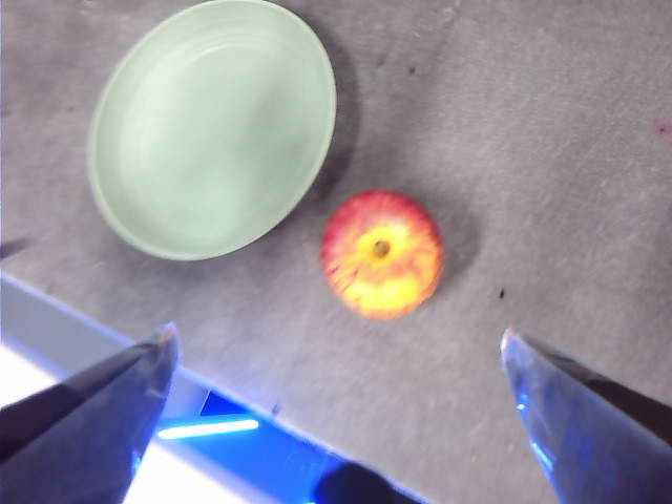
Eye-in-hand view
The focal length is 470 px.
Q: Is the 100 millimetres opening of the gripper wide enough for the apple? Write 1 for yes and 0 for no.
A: 1
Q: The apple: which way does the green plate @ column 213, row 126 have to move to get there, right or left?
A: Right.
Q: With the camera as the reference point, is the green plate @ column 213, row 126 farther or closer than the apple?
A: Farther.
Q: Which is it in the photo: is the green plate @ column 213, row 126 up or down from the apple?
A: Up.
